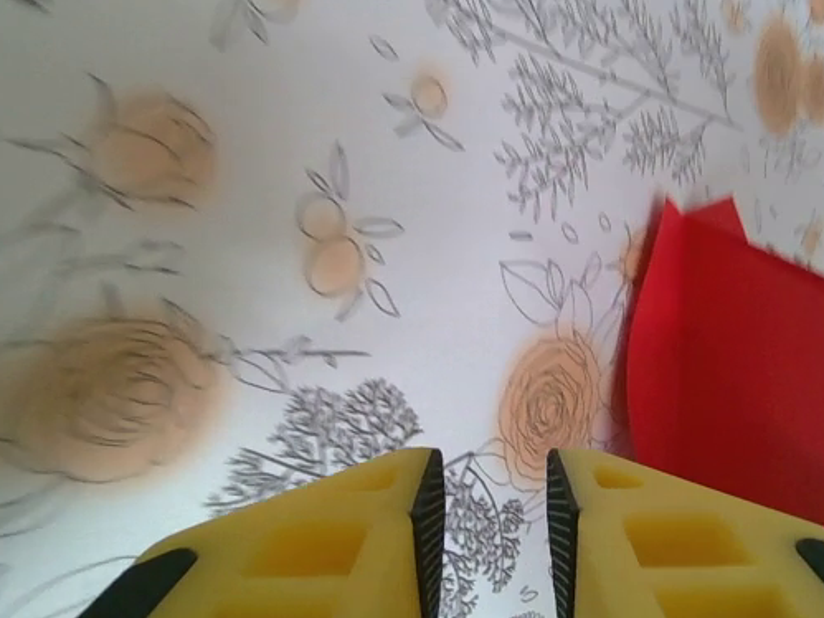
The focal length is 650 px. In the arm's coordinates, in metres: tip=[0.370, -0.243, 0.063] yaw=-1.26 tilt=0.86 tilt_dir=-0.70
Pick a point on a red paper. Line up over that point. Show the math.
Red paper: pixel (763, 369)
Going straight down, the gripper lands at: (329, 408)
Error right in the image ≈ 0.125 m
Error up in the image ≈ -0.009 m, after correcting for the viewing angle (in raw pixels, the point is above the landing spot)
Image right, in the arm's axes = (cos(yaw), sin(yaw)) = (cos(-1.26), sin(-1.26)) = (0.306, -0.952)
Image up, in the arm's axes = (-sin(yaw), cos(yaw)) = (0.952, 0.306)
Move = error right × image right + error up × image up = 0.125 × (0.306, -0.952) + (-0.009) × (0.952, 0.306) = (0.030, -0.122) m
Goal = tip + move = (0.370, -0.243) + (0.030, -0.122) = (0.400, -0.365) m
Distance to move = √(0.030² + (-0.122)²) = 0.126 m
Lined up before moving (within 0.02 m)? 0.126 ≥ 0.02, so no
